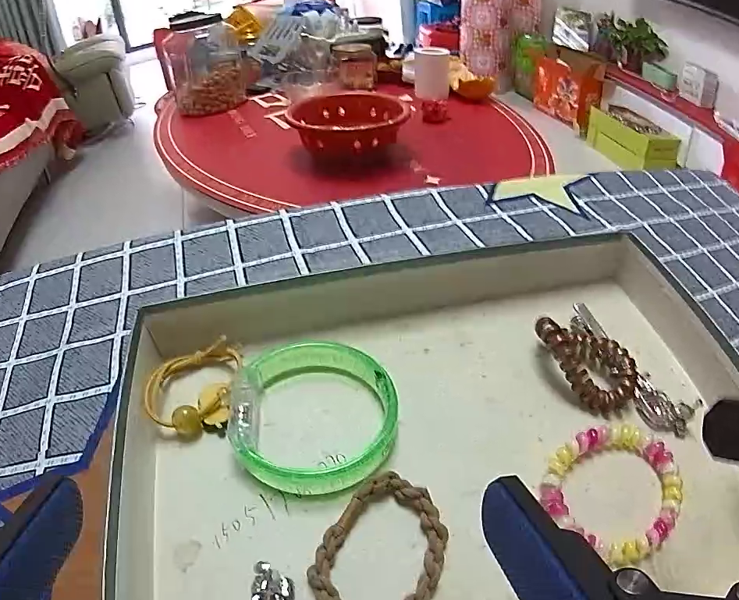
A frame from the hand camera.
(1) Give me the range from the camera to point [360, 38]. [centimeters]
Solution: Close to 102.9 cm.
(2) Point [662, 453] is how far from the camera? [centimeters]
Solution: Around 18.4 cm.
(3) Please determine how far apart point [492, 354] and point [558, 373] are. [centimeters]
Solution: The distance is about 3.6 cm.
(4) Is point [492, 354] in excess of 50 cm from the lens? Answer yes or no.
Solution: No.
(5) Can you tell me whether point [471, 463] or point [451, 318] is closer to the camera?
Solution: Point [471, 463], by the look of it.
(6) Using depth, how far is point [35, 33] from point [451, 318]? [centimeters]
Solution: Around 324.1 cm.
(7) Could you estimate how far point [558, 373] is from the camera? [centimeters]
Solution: Close to 23.0 cm.
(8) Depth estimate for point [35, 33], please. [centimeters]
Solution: Maybe 212.1 cm.
